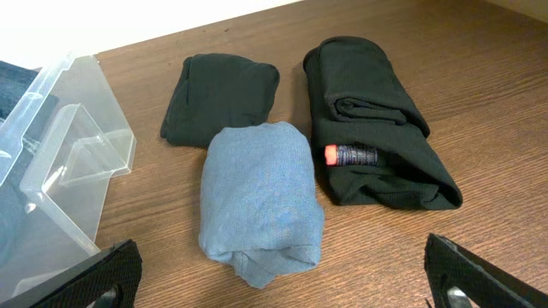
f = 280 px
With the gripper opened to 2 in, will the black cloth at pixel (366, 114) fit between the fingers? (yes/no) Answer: No
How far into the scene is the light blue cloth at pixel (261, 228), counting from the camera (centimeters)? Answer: Approx. 18.2 cm
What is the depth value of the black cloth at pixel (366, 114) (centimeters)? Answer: Approx. 25.7 cm
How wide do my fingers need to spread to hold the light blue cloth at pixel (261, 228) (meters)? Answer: Approx. 0.091 m
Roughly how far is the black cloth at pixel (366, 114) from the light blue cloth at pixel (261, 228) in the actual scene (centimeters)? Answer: Approx. 14.7 cm
